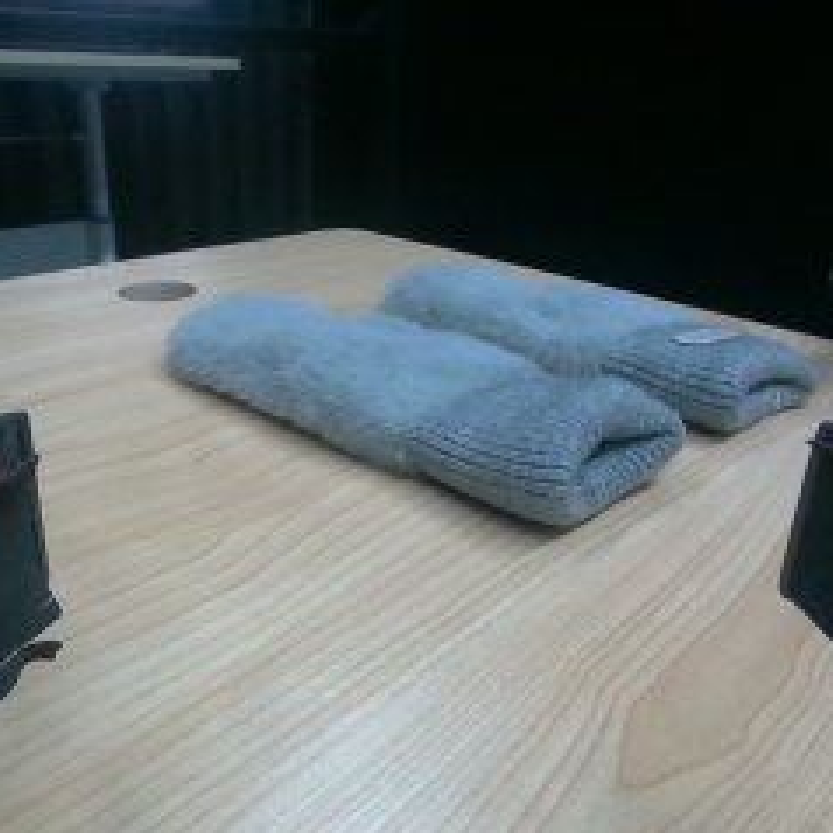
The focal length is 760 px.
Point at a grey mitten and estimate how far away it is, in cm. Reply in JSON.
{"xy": [432, 404], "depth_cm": 27.5}
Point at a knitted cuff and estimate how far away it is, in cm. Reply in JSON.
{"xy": [547, 446], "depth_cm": 23.5}
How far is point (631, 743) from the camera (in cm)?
16.9
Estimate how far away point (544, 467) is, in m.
0.233
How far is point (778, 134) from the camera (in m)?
0.568
